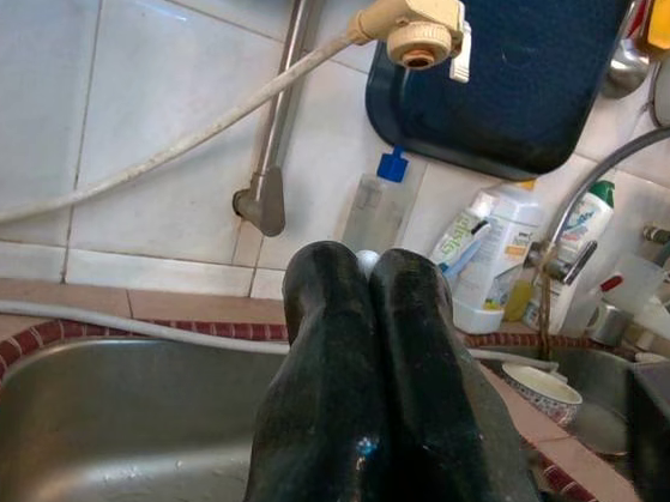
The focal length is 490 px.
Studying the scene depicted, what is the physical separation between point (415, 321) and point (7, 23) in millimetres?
441

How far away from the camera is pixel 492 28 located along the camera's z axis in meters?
0.49

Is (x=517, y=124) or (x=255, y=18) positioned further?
(x=517, y=124)

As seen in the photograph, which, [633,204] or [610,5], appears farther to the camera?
[633,204]

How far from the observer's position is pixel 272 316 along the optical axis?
0.53 metres

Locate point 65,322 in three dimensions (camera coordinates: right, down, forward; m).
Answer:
(-0.222, 0.059, 0.392)

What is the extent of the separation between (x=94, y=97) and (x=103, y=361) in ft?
0.74

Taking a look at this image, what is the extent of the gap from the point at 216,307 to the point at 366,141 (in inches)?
9.92

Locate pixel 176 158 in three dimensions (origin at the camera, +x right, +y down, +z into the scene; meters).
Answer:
(-0.153, -0.089, 0.465)

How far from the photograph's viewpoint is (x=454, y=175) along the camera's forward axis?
0.63m

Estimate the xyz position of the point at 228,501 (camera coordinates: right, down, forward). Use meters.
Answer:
(-0.104, 0.244, 0.463)

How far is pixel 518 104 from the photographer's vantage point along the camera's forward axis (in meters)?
0.54

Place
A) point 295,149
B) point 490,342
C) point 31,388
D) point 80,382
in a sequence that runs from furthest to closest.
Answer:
1. point 490,342
2. point 295,149
3. point 80,382
4. point 31,388

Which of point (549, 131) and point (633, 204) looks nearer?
point (549, 131)

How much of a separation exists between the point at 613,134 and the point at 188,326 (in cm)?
66.9

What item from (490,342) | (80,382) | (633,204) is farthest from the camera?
(633,204)

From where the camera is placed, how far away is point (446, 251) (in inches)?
23.68

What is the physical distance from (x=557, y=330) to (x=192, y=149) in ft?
1.99

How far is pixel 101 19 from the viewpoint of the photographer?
0.40 m

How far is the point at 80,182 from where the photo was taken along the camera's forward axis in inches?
16.98

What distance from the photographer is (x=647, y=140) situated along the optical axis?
0.74 metres

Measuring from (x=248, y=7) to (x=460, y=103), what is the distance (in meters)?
0.24

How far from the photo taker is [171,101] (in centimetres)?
44.7
